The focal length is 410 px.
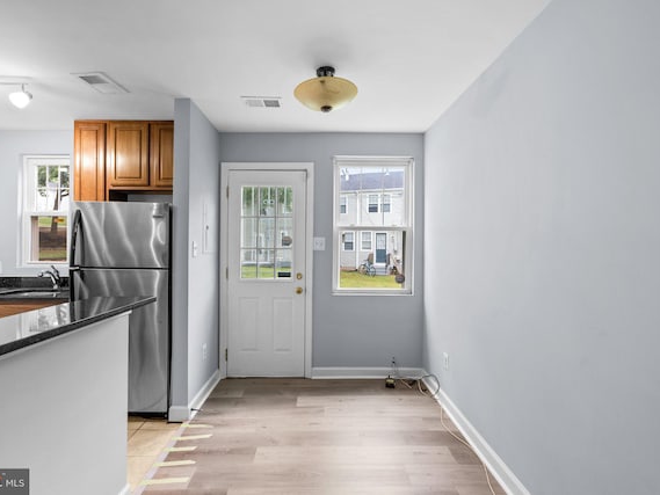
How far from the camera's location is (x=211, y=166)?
3.90 meters

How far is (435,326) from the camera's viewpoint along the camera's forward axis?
12.5ft

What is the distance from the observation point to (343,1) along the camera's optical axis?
1968 mm

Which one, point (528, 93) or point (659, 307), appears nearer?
point (659, 307)

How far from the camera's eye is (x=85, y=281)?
125 inches

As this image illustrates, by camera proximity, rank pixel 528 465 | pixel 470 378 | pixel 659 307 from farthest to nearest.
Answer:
pixel 470 378 > pixel 528 465 > pixel 659 307

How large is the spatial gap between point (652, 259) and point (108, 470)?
239 centimetres

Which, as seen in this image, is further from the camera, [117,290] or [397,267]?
[397,267]

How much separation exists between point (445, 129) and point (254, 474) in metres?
2.95

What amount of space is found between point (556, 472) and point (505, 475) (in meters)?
0.55

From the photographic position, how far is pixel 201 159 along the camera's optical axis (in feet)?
11.7

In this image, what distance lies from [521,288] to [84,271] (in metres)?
3.07

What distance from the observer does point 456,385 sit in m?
3.23

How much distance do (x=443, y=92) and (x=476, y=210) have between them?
0.94 metres

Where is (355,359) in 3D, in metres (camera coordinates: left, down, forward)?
(-0.26, 1.15, 4.24)

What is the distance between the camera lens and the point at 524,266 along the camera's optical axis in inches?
86.7

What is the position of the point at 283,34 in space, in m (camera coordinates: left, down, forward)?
(0.26, -1.18, 2.28)

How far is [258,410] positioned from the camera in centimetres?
339

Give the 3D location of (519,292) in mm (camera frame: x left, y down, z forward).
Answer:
(-1018, 244, 2260)

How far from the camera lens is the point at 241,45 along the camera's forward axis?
7.89 ft

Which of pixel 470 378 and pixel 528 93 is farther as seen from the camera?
pixel 470 378

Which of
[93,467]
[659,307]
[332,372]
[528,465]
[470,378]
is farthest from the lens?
[332,372]

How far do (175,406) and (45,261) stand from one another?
228 centimetres
